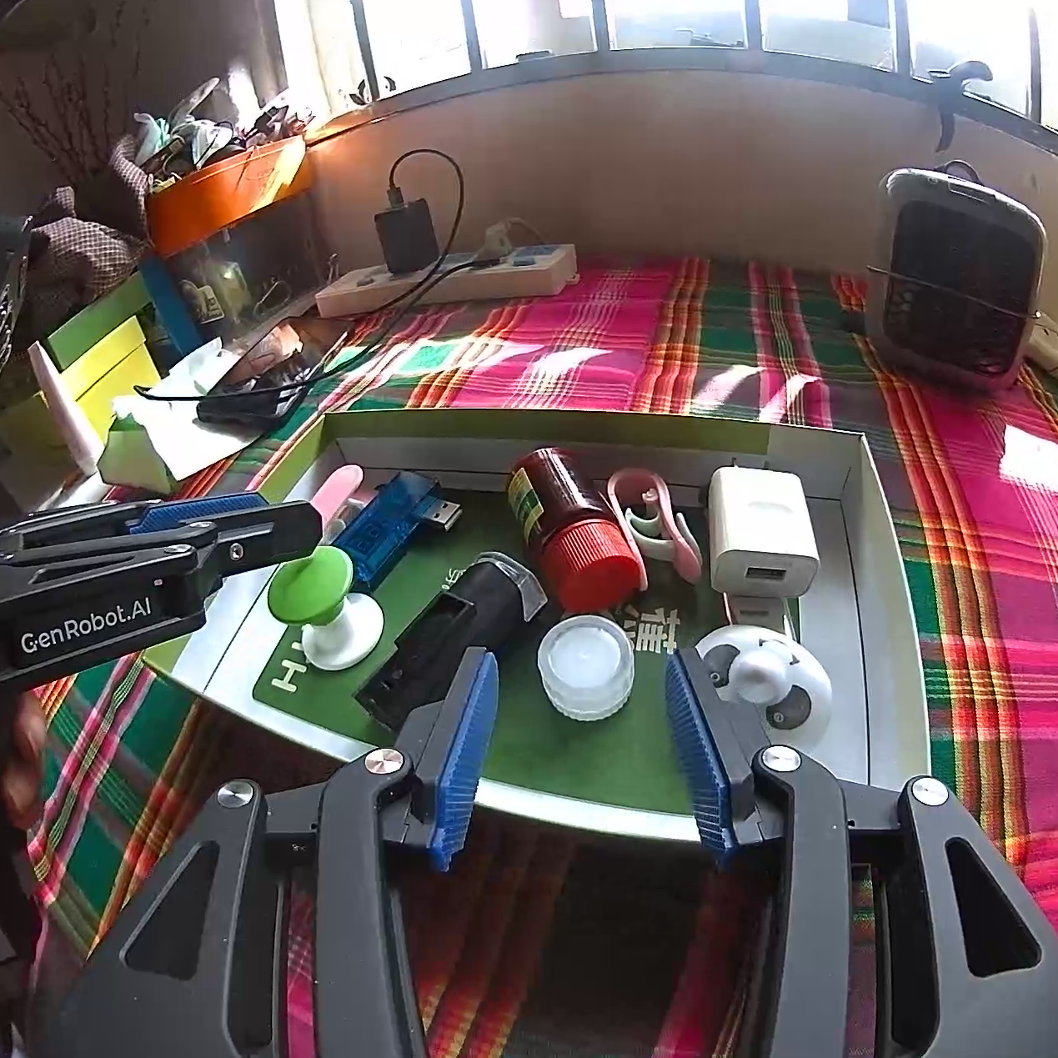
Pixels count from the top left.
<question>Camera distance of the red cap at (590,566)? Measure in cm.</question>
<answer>15.3 centimetres</answer>
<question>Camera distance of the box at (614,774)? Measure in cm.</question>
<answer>13.5 centimetres</answer>
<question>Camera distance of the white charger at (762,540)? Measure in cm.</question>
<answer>14.7 centimetres</answer>
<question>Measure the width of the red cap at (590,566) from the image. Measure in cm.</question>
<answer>2.7 centimetres</answer>
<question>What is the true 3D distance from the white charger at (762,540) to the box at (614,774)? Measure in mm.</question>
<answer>81 millimetres</answer>
